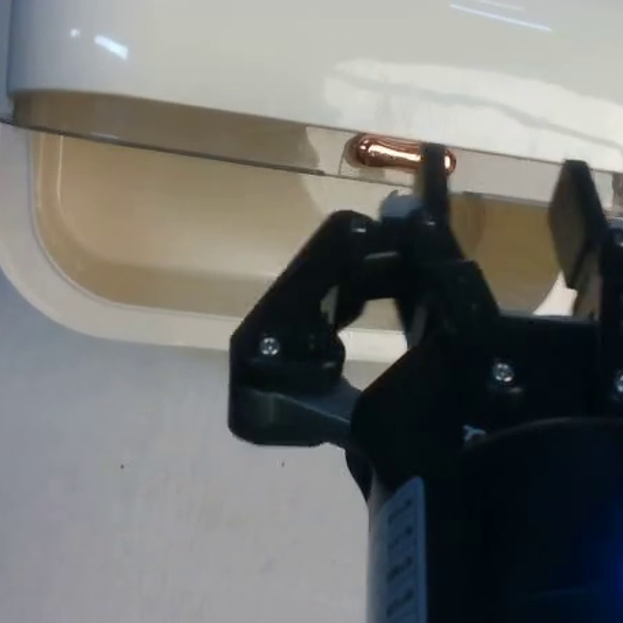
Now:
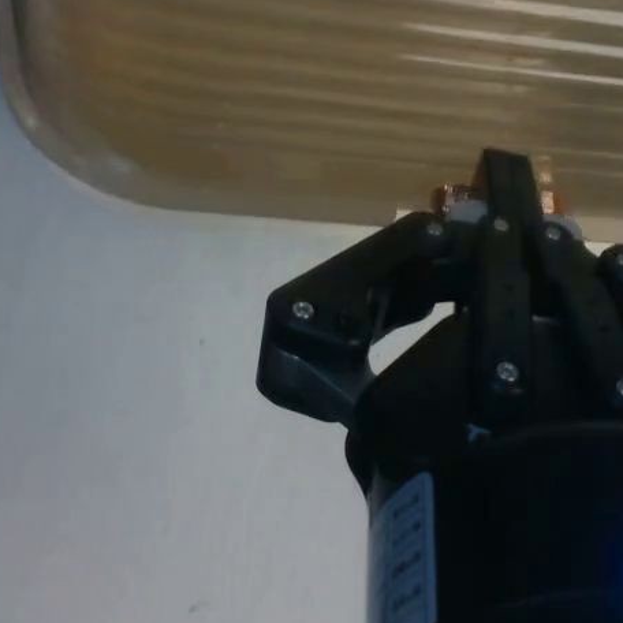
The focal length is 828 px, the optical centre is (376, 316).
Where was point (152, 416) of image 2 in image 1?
[77, 537]
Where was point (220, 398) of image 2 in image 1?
[141, 519]
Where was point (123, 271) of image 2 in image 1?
[60, 403]
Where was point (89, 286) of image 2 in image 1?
[29, 416]
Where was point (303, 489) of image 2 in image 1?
[215, 608]
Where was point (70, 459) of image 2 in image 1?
out of view
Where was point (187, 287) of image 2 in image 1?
[116, 416]
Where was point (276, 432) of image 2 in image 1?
[191, 551]
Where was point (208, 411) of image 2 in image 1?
[129, 532]
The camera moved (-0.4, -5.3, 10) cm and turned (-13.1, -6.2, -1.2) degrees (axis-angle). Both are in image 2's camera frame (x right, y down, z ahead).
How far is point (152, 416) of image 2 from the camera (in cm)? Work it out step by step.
Match in image 1: (77, 537)
Lens distortion: small
Without the rotation = (77, 537) rotated by (13.1, 6.2, 1.2) degrees = (181, 334)
Disparity in y = 334 - 416 = -82 px
Pixels from centre = 334 - 316 = 18 px
Depth = (focal length · move down - pixels from centre · move ahead) / disparity = (828 · (-5.3) - 18 · 10) / (-82) = (-4388.4 - 180) / (-82) = -4568.4 / (-82) = 55.7 cm
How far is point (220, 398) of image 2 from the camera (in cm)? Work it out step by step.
Match in image 1: (141, 519)
Lens distortion: small
Without the rotation = (141, 519) rotated by (13.1, 6.2, 1.2) degrees = (239, 319)
Disparity in y = 319 - 398 = -79 px
Pixels from centre = 319 - 316 = 3 px
Depth = (focal length · move down - pixels from centre · move ahead) / disparity = (828 · (-5.3) - 3 · 10) / (-79) = (-4388.4 - 30) / (-79) = -4418.4 / (-79) = 55.9 cm
